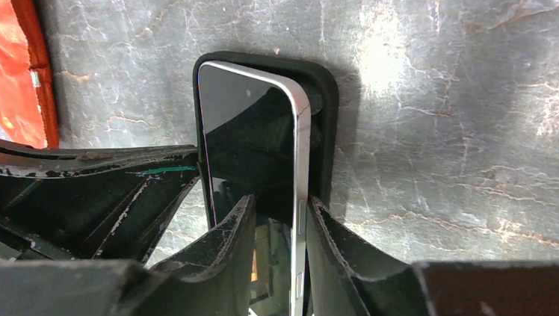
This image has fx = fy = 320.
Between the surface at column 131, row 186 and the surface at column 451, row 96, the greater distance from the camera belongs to the surface at column 131, row 186.
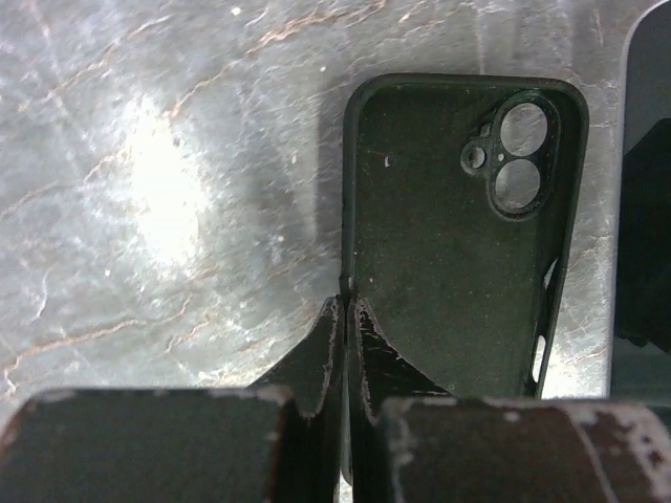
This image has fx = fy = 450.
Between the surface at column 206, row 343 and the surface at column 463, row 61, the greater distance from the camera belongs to the surface at column 206, row 343.
